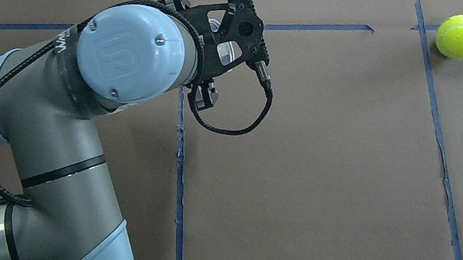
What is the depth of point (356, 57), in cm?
88.5
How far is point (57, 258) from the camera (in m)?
0.449
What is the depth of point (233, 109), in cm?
85.1
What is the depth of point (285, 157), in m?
0.820
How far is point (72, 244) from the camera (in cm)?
44.7
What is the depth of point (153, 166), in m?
0.817
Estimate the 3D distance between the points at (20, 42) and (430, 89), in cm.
66.4
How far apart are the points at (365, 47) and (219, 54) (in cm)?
42.5
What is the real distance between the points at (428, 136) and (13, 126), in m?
0.634
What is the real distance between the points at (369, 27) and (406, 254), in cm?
36.1
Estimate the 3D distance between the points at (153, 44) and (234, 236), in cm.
45.2
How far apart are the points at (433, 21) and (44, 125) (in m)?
0.700
